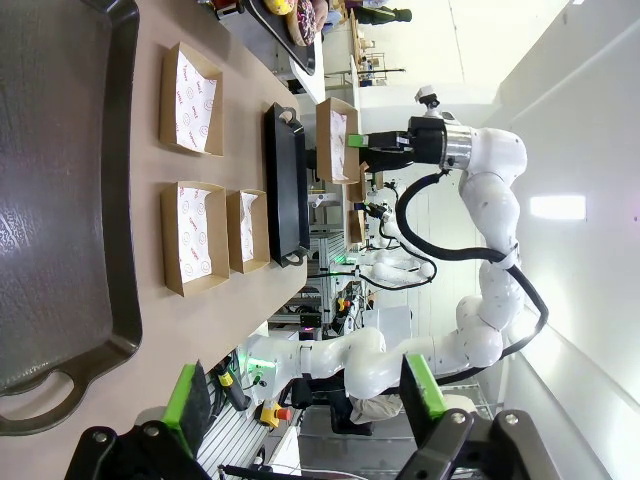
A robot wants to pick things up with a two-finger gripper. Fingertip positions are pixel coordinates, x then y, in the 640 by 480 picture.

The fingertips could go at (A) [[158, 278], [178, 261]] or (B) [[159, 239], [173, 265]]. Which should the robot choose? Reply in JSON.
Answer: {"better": "A", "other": "slips"}

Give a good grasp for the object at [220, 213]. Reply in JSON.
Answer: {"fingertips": [[197, 200], [199, 177]]}

